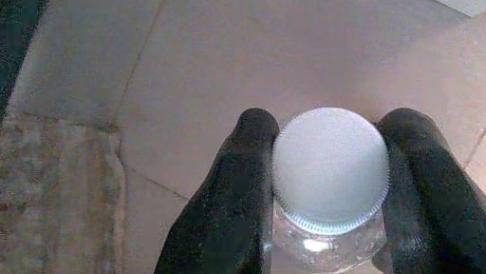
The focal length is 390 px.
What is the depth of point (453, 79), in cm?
62.4
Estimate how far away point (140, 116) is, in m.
0.705
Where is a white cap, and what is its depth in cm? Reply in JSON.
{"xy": [329, 160], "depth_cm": 8.6}
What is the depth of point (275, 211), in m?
0.094
